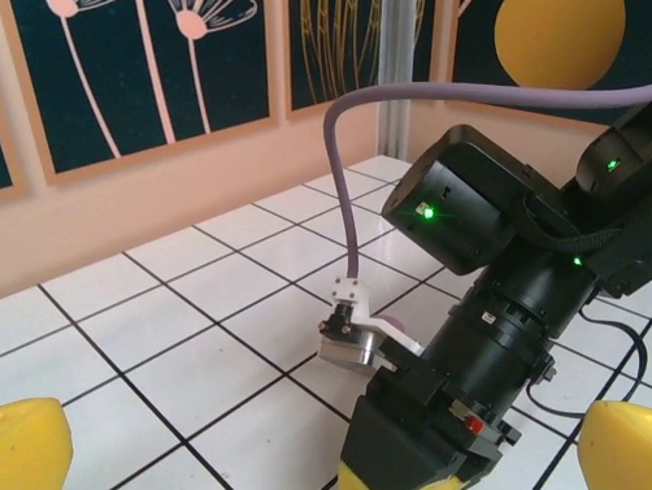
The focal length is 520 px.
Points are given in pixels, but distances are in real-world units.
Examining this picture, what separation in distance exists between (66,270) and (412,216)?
468mm

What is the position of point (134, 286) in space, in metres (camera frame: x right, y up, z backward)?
(-0.208, -0.045, -0.554)

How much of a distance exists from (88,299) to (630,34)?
0.726m

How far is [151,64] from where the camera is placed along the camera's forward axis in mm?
585

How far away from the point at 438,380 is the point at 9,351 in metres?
0.401

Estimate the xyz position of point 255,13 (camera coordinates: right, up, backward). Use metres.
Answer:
(-0.093, 0.303, -0.665)

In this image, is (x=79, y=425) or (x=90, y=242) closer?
(x=79, y=425)

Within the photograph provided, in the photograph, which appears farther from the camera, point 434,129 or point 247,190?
point 434,129

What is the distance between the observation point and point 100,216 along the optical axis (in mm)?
598

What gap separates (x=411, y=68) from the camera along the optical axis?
2.884 feet

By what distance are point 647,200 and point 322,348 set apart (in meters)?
0.206

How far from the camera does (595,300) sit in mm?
531

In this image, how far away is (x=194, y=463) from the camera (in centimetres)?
35.9

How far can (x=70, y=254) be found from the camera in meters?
0.586

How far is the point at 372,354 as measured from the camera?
1.087ft

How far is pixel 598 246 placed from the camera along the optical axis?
252mm

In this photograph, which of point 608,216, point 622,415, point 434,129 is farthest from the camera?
point 434,129

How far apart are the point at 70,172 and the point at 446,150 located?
1.474 feet

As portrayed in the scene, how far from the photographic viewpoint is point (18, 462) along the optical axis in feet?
0.259

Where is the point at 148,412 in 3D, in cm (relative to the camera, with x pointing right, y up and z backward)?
(-13.9, -13.1, -39.9)

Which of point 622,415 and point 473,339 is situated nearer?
point 622,415

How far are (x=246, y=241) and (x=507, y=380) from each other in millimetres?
422

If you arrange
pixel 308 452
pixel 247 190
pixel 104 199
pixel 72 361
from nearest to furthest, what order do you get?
pixel 308 452 → pixel 72 361 → pixel 104 199 → pixel 247 190
